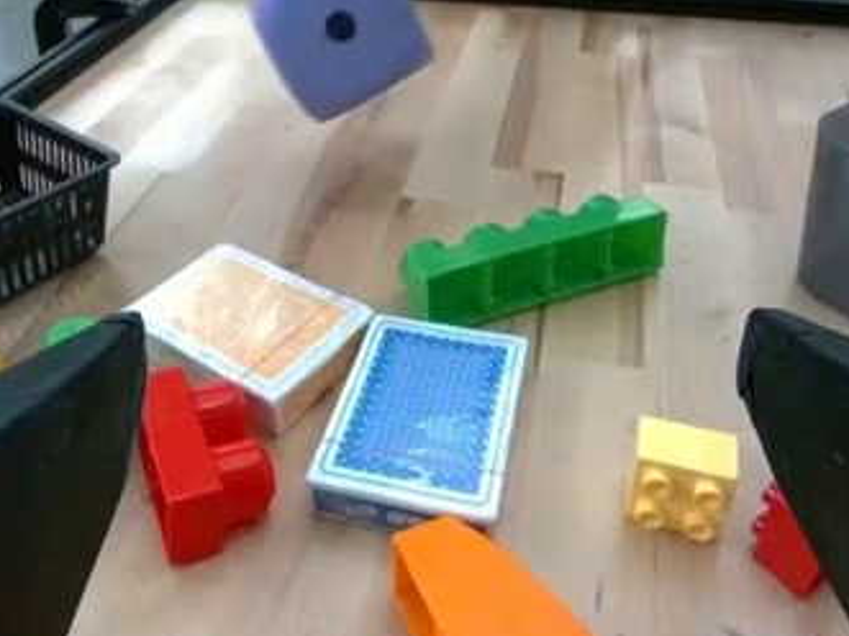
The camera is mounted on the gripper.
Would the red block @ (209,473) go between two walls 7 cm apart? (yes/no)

Yes

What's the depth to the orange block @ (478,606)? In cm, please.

Seen from the camera, the orange block @ (478,606) lies at a depth of 22.7 cm.

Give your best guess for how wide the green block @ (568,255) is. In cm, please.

Measured across, the green block @ (568,255) comes to 3.9 cm.

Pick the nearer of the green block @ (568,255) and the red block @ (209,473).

Of the two, the green block @ (568,255) and the red block @ (209,473), the one nearest the camera is the red block.

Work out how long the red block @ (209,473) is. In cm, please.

Based on the photo, the length of the red block @ (209,473) is estimated at 6.2 cm.

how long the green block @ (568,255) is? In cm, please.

The object referred to as the green block @ (568,255) is roughly 12.8 cm long.

